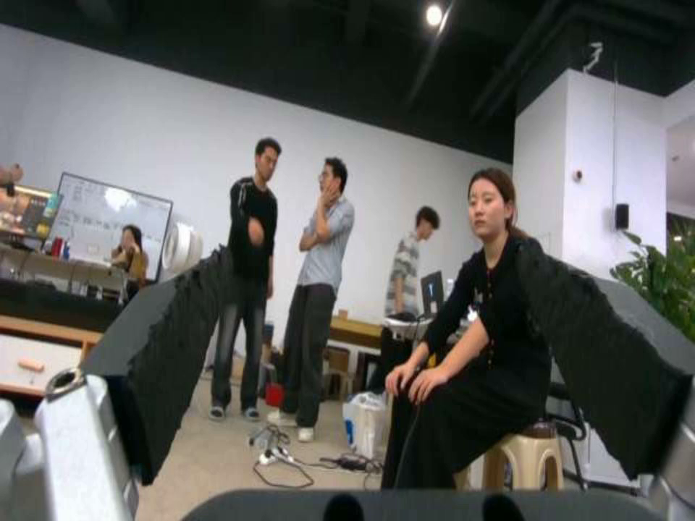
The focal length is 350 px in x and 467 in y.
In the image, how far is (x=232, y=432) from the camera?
2.40 m

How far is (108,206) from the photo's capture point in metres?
4.79

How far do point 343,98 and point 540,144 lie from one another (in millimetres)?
2800

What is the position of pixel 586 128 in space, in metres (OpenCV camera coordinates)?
(2.643, -1.107, 3.891)

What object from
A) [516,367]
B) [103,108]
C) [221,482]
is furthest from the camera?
[103,108]

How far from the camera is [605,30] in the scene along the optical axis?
410.3 cm

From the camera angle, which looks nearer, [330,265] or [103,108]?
[330,265]

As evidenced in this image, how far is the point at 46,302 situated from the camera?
2139mm

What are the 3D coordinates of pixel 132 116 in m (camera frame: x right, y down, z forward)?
(-3.110, -1.573, 5.062)

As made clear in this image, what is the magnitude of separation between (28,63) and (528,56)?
6.82 metres

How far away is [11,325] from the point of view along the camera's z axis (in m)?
1.88

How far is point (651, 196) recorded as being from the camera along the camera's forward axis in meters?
3.89

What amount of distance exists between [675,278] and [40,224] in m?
5.61

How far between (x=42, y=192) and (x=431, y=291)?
356.2 centimetres

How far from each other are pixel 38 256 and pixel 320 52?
4090mm

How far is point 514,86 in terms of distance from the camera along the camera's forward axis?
4893mm

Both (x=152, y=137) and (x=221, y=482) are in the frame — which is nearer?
(x=221, y=482)

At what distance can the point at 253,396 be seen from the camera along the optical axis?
9.423 ft

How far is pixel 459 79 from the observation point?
18.663ft

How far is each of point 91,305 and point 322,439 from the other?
1.66m

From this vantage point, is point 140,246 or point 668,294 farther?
point 140,246

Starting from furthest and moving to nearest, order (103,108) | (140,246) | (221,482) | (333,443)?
(103,108) → (140,246) → (333,443) → (221,482)

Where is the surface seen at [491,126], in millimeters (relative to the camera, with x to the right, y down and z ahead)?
(2302, -1635, 5673)
